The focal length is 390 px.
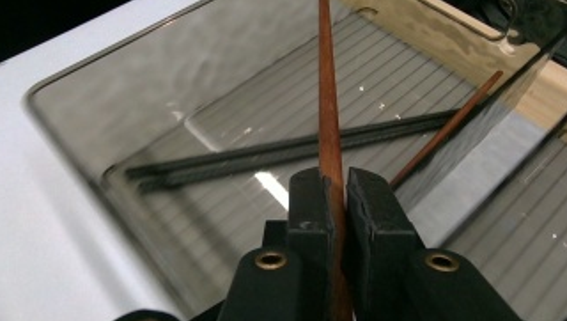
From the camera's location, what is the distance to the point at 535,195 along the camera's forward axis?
229 mm

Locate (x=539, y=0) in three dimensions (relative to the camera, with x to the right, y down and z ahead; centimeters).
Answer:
(15.3, -9.5, 22.6)

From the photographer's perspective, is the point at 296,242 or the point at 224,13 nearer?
the point at 296,242

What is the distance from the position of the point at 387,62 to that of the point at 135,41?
0.181m

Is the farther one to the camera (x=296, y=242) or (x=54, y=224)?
(x=54, y=224)

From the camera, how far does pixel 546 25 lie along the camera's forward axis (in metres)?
0.230

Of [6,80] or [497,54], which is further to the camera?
[6,80]

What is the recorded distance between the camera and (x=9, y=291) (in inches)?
8.33

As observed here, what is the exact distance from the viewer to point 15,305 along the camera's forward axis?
0.680ft

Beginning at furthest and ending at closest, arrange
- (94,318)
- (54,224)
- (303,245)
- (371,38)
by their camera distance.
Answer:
(371,38)
(54,224)
(94,318)
(303,245)

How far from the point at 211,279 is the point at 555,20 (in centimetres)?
24.9

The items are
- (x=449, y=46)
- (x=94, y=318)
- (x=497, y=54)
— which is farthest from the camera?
(x=449, y=46)

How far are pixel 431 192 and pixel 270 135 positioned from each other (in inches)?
4.32

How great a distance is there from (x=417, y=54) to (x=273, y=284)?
28.0 cm

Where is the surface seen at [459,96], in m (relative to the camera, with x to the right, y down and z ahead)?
(0.128, -0.046, 0.275)

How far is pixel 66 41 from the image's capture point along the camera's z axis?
0.327m

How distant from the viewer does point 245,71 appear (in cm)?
28.4

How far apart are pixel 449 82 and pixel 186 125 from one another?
0.193m

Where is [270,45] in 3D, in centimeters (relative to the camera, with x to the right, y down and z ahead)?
(-1.0, -8.5, 28.6)

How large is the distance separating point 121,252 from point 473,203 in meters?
0.209

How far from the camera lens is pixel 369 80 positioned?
286 millimetres

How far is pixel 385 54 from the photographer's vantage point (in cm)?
30.1

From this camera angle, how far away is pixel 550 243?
212mm
